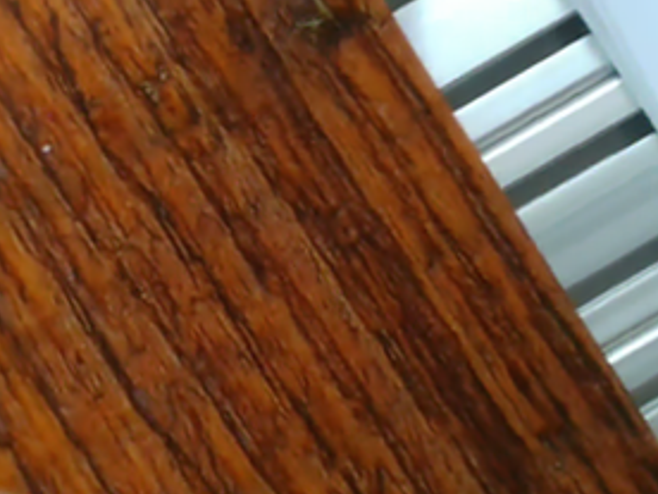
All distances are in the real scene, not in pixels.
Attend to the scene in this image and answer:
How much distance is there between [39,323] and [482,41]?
0.175 meters

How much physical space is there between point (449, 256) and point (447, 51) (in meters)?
0.069

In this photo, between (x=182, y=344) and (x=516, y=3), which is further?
(x=516, y=3)

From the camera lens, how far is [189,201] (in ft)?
1.157

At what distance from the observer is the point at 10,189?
0.345 meters

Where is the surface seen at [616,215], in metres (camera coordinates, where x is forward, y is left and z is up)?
(0.370, -0.095, 0.010)

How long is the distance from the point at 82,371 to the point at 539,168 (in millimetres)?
166

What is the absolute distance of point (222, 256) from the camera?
1.154 feet

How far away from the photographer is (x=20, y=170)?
346mm

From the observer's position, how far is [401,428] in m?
0.353

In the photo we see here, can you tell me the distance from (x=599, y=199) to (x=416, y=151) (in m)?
0.063

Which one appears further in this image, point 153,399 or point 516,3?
point 516,3

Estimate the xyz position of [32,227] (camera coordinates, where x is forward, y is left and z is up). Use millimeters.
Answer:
(344, 96, 6)

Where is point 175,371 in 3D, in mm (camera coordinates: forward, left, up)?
(345, 50, -40)

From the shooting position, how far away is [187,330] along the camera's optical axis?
347mm

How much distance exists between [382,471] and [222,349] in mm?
65

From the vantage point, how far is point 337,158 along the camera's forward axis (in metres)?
0.361

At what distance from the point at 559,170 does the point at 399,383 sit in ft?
0.293

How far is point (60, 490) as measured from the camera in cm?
33.5

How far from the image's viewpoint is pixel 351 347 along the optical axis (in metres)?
0.353
